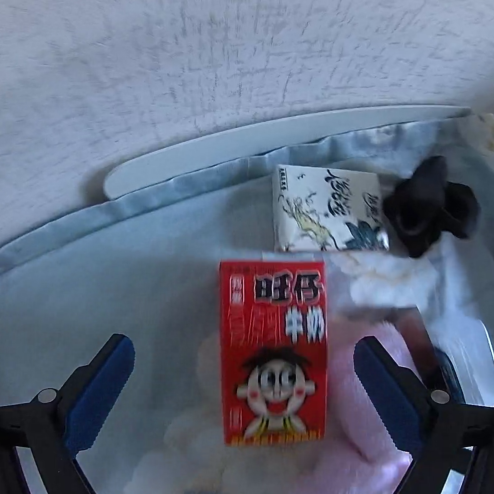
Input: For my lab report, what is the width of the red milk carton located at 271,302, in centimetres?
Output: 4.8 cm.
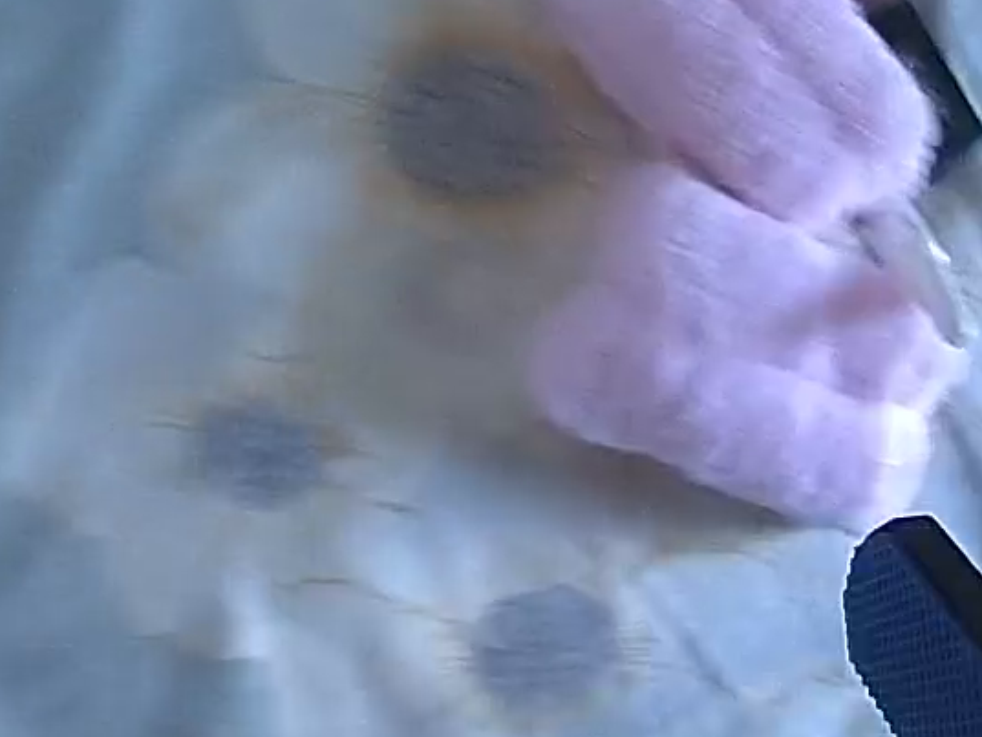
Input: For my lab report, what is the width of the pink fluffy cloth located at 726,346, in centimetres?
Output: 5.2 cm.
